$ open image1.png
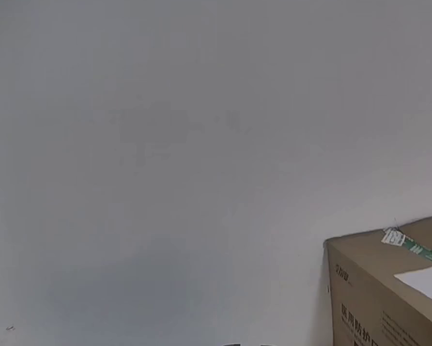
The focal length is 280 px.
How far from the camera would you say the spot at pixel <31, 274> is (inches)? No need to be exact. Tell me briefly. Close to 33 inches.
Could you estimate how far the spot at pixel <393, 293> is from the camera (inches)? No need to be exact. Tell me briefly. Close to 17 inches.
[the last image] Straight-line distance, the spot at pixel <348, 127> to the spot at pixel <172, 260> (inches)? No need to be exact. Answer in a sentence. It comes to 28 inches.
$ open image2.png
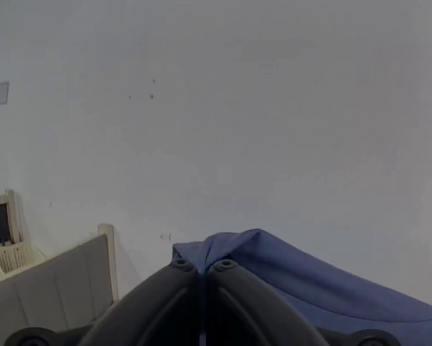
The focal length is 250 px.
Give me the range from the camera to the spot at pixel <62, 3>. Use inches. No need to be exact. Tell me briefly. About 36 inches from the camera.
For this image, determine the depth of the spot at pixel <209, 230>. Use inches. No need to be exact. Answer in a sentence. Its depth is about 33 inches.
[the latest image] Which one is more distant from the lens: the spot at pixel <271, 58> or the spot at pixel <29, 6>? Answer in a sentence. The spot at pixel <29, 6> is the farther one.
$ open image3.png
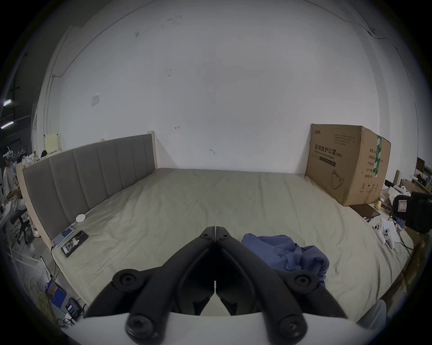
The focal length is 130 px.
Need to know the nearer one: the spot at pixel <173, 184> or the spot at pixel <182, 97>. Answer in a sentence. That would be the spot at pixel <173, 184>.
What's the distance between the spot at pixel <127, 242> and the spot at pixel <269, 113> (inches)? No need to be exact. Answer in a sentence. I get 48 inches.
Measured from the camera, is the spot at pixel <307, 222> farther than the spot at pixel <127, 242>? Yes
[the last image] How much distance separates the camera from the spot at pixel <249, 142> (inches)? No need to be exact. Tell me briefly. Approximately 41 inches.
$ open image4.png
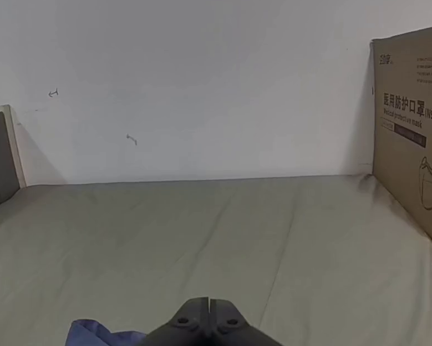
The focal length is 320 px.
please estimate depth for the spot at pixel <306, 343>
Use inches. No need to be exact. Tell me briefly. About 16 inches from the camera.
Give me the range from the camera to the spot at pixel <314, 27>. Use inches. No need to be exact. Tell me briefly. Around 38 inches.
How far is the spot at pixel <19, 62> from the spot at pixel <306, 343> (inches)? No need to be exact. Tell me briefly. roughly 56 inches
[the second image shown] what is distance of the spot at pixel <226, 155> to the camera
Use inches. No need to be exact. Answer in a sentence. I'd estimate 31 inches.
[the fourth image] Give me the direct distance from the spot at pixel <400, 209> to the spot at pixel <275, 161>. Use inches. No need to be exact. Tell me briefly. Somewhere around 19 inches.
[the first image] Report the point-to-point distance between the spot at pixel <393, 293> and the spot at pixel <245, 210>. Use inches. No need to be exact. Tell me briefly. 20 inches or so.
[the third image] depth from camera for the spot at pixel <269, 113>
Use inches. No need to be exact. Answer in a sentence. It's 37 inches away.
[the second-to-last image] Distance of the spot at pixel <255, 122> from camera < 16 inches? No
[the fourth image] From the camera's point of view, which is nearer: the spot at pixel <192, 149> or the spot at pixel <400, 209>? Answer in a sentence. It's the spot at pixel <400, 209>.
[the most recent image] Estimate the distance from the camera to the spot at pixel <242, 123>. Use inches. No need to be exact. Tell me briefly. Somewhere near 44 inches.
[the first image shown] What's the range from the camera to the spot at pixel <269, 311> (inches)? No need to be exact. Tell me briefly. Around 33 inches.
